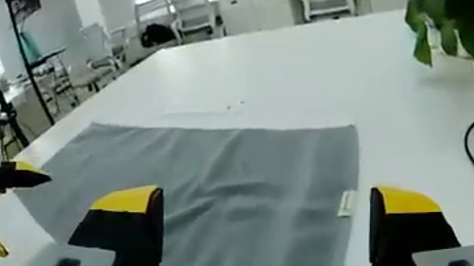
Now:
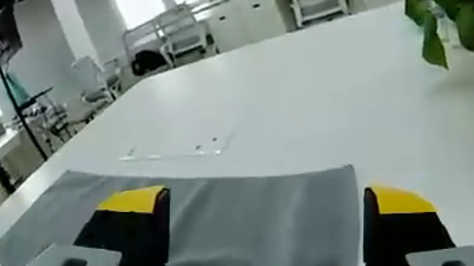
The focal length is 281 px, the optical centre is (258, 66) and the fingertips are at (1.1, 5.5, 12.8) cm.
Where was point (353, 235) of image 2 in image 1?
[355, 167]
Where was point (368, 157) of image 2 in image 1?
[366, 121]
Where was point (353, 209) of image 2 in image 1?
[355, 153]
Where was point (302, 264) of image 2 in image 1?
[319, 184]
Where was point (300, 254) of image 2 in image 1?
[317, 179]
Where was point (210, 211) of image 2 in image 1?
[245, 151]
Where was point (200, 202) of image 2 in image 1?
[237, 144]
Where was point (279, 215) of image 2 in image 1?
[301, 154]
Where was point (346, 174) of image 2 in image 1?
[350, 130]
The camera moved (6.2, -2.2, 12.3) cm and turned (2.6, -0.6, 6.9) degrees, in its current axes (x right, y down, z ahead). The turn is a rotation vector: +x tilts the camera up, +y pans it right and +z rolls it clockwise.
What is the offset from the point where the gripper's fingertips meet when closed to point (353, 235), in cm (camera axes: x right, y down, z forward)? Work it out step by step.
Match in image 1: (355, 167)
Lens distortion: too large to triangulate
Depth ≈ 21.8 cm
Right of the camera ≈ 8.9 cm
Down from the camera ≈ 15.8 cm
Offset = (right, down, depth) − fingertips = (8.9, 15.8, 21.8) − (1.1, 5.5, 12.8) = (7.8, 10.3, 9.0) cm
Between the fingers? no
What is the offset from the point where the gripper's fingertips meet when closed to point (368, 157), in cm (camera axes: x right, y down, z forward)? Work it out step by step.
Match in image 1: (366, 121)
Lens distortion: too large to triangulate
Depth ≈ 30.8 cm
Right of the camera ≈ 13.2 cm
Down from the camera ≈ 10.9 cm
Offset = (right, down, depth) − fingertips = (13.2, 10.9, 30.8) − (1.1, 5.5, 12.8) = (12.1, 5.4, 18.0) cm
Between the fingers? no
